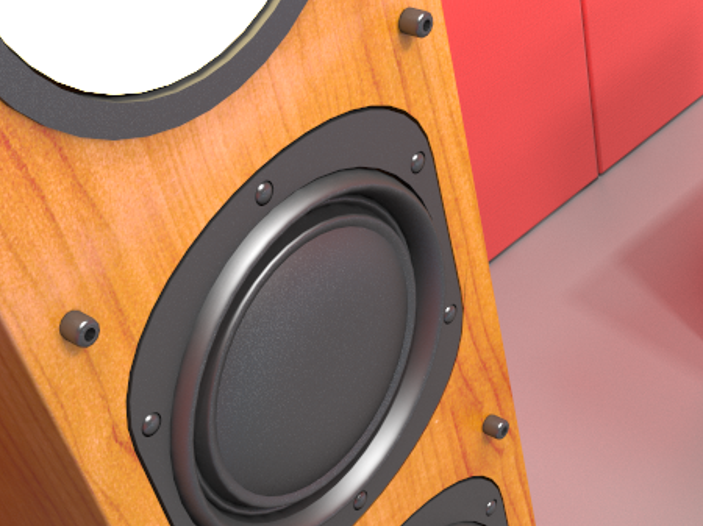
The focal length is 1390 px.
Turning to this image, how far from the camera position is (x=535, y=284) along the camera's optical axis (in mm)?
1466

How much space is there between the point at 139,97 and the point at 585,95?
1.14m

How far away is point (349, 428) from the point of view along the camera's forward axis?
1.72 ft

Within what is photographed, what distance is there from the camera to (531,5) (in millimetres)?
1367

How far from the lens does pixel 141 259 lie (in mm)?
416

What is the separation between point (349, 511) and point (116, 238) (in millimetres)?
197

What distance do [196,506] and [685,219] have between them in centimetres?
111

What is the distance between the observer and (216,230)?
0.44 m

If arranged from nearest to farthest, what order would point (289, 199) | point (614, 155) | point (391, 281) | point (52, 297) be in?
point (52, 297) < point (289, 199) < point (391, 281) < point (614, 155)

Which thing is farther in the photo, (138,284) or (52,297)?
(138,284)

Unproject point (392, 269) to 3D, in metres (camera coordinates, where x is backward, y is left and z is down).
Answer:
(-0.52, -0.02, 0.00)

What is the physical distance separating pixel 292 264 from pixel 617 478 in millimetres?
857

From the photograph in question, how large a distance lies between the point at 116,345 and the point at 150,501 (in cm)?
7

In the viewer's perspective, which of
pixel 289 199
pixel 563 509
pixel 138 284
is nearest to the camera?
pixel 138 284

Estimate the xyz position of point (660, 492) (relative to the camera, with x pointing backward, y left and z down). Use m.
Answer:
(-1.25, -0.27, 0.20)

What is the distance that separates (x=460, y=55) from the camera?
1329mm

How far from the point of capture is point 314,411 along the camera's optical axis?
500 mm

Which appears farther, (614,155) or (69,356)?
(614,155)

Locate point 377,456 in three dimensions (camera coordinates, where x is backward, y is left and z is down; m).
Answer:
(-0.55, -0.01, 0.08)

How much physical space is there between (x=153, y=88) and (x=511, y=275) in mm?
1110

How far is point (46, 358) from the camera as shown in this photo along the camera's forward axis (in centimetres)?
40

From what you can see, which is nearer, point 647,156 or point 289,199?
point 289,199

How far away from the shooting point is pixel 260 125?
1.44 feet
